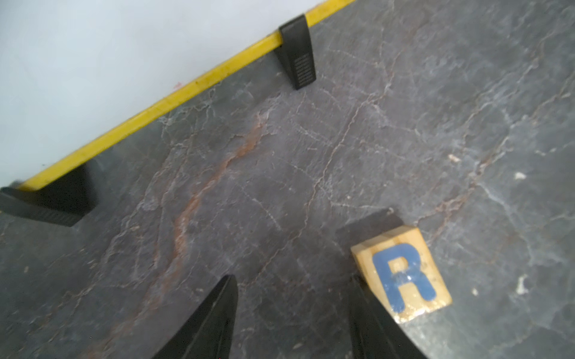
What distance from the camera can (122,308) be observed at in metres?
0.110

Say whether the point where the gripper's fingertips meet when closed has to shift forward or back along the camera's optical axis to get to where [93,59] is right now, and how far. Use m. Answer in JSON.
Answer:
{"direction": "back", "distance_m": 0.019}

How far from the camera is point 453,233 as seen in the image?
0.097m

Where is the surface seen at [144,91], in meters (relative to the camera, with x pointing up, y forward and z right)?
(0.035, 0.089, -0.064)

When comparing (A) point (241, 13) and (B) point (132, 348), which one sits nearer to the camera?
(A) point (241, 13)

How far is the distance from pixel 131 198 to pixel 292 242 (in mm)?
98

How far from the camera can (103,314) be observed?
11.1 centimetres

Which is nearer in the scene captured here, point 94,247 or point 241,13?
point 241,13

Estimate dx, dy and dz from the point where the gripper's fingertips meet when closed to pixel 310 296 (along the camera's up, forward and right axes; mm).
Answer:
(-6, 5, 10)

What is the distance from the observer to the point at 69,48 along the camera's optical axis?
0.239 feet

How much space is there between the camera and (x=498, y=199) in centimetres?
9.7

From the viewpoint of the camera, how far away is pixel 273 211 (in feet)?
0.356

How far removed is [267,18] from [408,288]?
0.125 metres

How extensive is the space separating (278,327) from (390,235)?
0.227ft

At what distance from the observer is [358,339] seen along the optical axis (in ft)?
0.266

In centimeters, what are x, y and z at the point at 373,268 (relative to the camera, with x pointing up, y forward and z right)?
(-3.9, 8.9, 3.7)

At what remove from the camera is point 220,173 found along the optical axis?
0.115m

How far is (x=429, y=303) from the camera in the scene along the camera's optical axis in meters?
0.083

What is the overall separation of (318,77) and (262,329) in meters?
0.130

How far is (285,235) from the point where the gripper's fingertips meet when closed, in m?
0.023

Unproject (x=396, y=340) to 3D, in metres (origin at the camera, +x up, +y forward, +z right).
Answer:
(-0.047, 0.060, 0.032)

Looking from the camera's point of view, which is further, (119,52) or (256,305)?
(256,305)

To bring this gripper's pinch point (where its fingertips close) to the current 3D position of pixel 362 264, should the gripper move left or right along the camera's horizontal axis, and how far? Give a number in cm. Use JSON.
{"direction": "right", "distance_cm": 3.3}

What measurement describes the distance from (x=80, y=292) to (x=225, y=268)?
87 mm

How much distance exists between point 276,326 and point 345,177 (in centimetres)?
7.9
